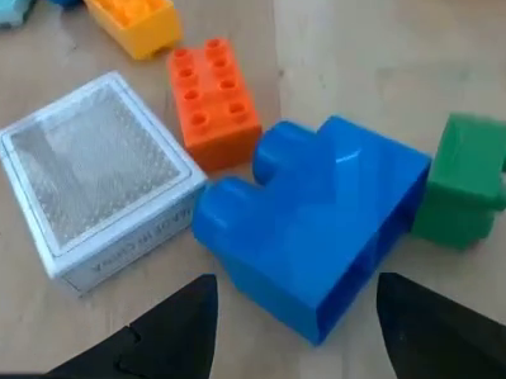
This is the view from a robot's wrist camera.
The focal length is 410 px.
How much jaw opening does the white card box seen at (x=97, y=179) require (centimeters)?
=> 6.6
What's the 3D distance the blue brick seen at (x=318, y=236) to the white card box seen at (x=97, y=179) (centimeters)?
=> 9.6
What is the distance between the camera and the green brick seen at (x=466, y=179) (centimeters)?
=> 12.2
Estimate how far from the lens the blue brick seen at (x=318, y=236) is. Measure in centimeters.
=> 11.9
